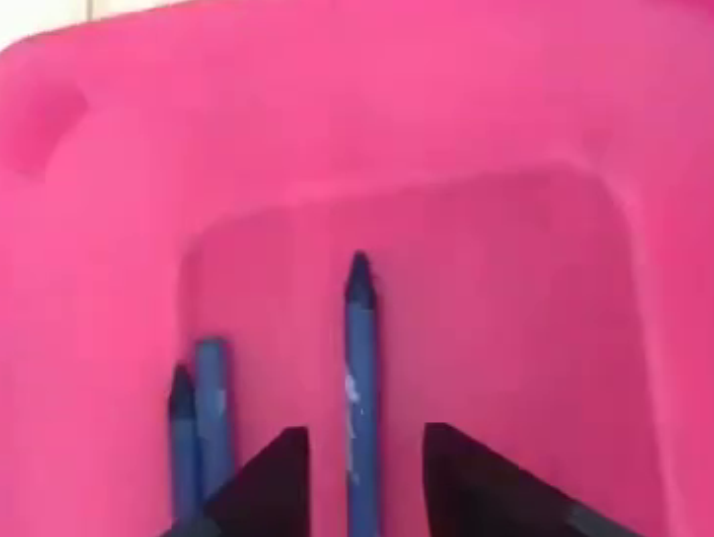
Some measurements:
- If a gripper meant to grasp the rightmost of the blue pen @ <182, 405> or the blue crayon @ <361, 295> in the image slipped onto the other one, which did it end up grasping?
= the blue pen
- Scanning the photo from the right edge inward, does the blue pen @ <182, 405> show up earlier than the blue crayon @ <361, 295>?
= no
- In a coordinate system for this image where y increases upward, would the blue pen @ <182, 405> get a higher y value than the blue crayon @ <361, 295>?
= no
